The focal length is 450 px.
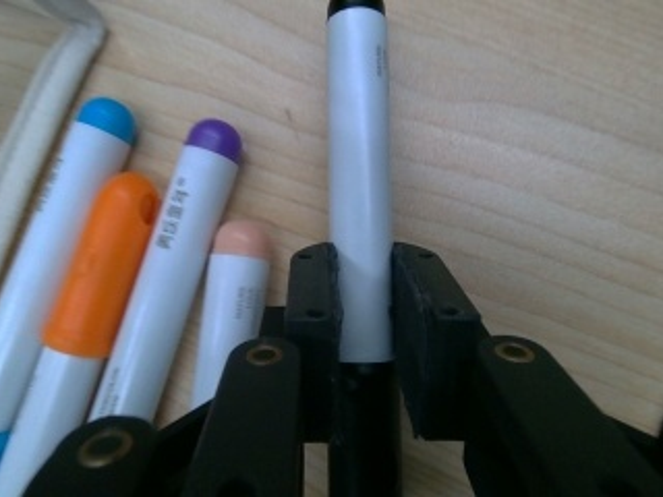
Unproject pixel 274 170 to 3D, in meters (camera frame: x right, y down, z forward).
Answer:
(-0.016, -0.022, 0.125)

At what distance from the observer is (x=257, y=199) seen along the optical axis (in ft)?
0.407

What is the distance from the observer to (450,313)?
0.233 ft

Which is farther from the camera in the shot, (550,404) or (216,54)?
(216,54)

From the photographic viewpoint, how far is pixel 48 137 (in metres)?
0.125

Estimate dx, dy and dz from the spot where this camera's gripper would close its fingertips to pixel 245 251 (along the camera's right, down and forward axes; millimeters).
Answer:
(-27, -6, -3)

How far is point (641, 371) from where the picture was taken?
114 millimetres

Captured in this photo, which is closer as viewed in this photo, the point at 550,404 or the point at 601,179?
the point at 550,404

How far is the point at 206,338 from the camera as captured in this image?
4.17 inches

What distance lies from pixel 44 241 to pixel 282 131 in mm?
68

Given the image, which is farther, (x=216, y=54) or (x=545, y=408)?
(x=216, y=54)

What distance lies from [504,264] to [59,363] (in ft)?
0.375

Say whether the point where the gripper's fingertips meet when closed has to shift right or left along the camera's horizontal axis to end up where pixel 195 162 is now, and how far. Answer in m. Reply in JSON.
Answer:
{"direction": "left", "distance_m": 0.040}

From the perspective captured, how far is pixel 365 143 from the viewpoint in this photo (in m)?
0.091

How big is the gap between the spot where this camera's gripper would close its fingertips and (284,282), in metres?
0.020

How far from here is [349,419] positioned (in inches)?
3.42

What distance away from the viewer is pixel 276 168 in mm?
125

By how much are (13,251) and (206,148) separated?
0.213 ft

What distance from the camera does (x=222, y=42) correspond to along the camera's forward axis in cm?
13.1

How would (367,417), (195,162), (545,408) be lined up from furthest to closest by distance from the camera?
(195,162), (367,417), (545,408)

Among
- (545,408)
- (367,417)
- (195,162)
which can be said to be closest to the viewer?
(545,408)

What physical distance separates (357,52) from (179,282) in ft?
0.218

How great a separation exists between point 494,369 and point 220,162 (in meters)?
0.080

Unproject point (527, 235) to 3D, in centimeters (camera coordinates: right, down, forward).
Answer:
(5.1, -0.4, 11.9)

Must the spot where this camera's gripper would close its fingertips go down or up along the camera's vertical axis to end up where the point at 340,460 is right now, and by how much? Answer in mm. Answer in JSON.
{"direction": "down", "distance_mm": 34}

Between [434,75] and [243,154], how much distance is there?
58 millimetres

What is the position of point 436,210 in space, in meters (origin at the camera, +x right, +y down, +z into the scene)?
(0.028, -0.010, 0.121)
